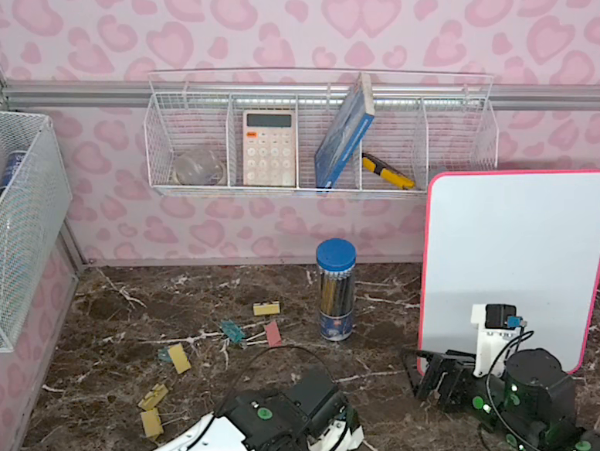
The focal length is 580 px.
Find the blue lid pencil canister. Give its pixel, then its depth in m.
(337, 257), 0.966 m
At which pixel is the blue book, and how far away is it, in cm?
(355, 119), 87.8 cm
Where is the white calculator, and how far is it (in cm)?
(269, 133), 96.0 cm
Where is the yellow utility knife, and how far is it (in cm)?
(395, 176), 98.5 cm
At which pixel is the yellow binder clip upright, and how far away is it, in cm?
(177, 353), 104.5 cm
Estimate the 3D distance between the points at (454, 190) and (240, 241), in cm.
53.7
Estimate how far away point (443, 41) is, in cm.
92.6
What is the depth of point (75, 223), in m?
1.203
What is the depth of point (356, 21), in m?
0.904
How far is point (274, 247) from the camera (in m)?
1.261
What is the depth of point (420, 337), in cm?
95.4
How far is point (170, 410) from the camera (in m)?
1.008
